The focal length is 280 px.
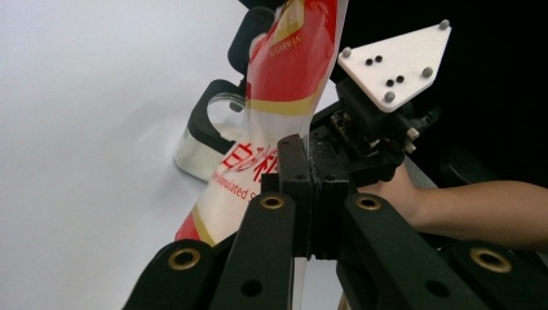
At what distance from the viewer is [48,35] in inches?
11.87

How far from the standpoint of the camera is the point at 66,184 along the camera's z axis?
24.3 centimetres

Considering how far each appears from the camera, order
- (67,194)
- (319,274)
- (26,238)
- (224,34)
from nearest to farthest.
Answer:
(26,238) < (67,194) < (319,274) < (224,34)

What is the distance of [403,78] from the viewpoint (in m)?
0.166

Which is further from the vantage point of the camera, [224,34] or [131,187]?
[224,34]

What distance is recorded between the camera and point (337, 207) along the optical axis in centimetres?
8.2

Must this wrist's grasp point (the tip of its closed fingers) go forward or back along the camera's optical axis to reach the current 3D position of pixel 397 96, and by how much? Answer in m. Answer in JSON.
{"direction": "forward", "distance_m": 0.048}

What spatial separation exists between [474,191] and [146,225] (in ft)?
1.133

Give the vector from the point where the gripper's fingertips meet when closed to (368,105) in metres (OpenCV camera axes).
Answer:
(0.051, -0.038, 0.066)

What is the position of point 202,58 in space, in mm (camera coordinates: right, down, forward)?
(-99, -135, 394)

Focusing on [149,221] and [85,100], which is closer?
[149,221]

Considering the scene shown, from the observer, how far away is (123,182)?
0.873 feet

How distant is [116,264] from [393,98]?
24.6 cm

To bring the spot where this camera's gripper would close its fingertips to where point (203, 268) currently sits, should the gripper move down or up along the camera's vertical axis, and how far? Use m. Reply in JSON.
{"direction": "down", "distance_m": 0.016}

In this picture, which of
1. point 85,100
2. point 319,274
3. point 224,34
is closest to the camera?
point 85,100

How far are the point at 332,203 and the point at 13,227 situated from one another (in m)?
0.256

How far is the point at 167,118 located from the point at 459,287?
0.321 metres

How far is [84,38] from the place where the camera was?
321mm

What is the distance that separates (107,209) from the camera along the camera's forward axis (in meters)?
0.249

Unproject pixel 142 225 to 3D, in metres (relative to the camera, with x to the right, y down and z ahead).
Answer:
(-0.119, 0.065, 0.256)

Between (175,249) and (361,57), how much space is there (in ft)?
0.535

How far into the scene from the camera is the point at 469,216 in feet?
0.963

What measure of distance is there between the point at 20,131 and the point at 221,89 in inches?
7.13

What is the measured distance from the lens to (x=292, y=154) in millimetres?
98

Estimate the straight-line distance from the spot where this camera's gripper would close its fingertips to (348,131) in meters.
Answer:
0.111

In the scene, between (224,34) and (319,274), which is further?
(224,34)

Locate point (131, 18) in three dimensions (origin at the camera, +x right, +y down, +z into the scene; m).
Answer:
(-0.187, -0.180, 0.367)
